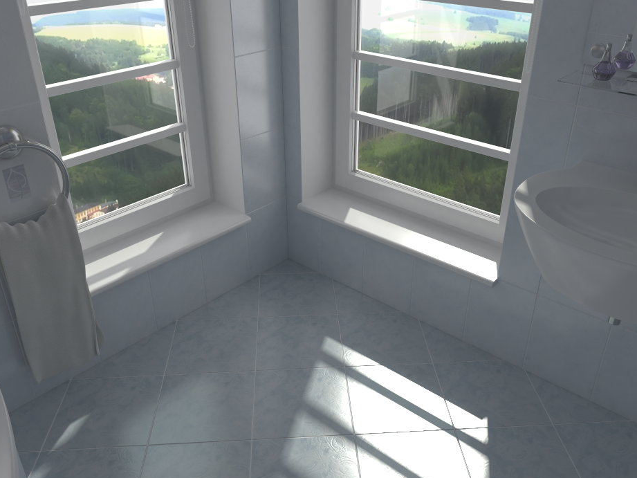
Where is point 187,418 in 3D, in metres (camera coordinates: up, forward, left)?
(-0.60, 2.07, 0.44)

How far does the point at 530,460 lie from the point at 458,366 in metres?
0.46

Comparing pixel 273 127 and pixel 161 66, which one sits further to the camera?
pixel 273 127

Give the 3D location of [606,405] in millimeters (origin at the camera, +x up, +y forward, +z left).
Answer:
(-572, 2086, -990)

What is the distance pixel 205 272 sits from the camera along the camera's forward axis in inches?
102

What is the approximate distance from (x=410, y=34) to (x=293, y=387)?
1378 millimetres

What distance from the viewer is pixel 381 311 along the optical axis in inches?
102

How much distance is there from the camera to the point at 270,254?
287 centimetres

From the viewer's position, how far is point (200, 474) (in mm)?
1866

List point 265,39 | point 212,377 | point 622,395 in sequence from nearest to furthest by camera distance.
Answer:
1. point 622,395
2. point 212,377
3. point 265,39

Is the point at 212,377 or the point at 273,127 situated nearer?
the point at 212,377

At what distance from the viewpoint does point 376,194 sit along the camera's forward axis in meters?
2.70

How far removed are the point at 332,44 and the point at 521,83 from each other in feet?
2.81

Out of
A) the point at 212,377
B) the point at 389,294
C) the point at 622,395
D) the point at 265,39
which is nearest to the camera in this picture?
the point at 622,395

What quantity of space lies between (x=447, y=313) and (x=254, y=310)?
808 mm

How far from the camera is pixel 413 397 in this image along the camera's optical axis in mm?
2146

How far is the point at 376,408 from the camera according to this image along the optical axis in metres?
2.10

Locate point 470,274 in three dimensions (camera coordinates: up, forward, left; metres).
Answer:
(-0.13, 2.24, -0.56)

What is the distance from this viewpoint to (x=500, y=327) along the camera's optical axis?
2271 mm

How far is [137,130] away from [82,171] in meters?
0.27

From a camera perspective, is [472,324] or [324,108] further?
[324,108]

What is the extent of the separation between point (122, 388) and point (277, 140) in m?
1.18

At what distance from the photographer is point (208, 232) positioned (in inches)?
98.9
